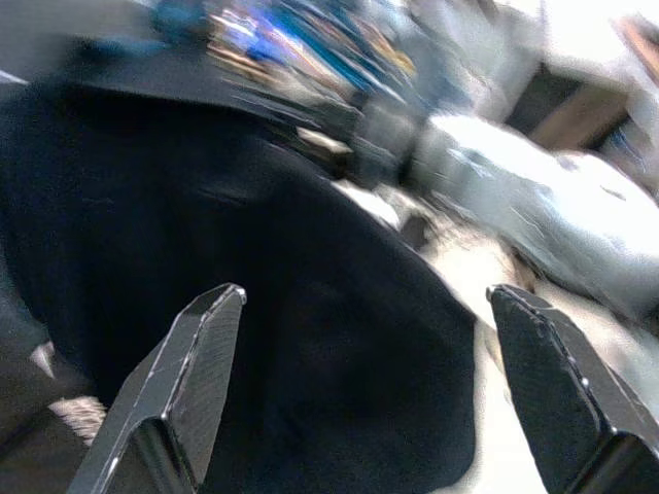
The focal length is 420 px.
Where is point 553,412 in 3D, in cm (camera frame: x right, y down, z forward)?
(4.2, 3.1, 7.9)

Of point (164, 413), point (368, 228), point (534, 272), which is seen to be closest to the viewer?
point (164, 413)

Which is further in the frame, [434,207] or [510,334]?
[434,207]

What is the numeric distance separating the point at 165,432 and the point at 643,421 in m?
0.076

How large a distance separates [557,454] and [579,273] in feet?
0.512

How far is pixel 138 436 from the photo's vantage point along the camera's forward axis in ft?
0.210

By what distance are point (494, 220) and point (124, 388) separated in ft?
0.641

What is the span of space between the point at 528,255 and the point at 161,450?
0.205m

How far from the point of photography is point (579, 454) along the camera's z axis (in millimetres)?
70

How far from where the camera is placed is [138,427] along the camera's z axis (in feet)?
0.212

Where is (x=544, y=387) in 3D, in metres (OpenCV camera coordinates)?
(0.042, 0.028, 0.082)

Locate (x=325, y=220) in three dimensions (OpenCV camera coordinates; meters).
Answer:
(-0.003, -0.010, 0.166)

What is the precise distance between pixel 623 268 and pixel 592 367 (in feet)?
0.481

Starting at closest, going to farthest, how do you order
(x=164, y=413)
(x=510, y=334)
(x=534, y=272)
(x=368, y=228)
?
(x=164, y=413)
(x=510, y=334)
(x=368, y=228)
(x=534, y=272)

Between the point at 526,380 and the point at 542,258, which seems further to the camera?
the point at 542,258

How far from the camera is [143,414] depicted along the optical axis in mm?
66

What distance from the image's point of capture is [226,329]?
9.6cm

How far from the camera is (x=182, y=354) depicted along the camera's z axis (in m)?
0.077

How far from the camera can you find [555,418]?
78mm

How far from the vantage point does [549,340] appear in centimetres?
8.3

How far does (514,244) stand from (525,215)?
0.71 inches

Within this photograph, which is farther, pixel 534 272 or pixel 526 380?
pixel 534 272

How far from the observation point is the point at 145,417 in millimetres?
65
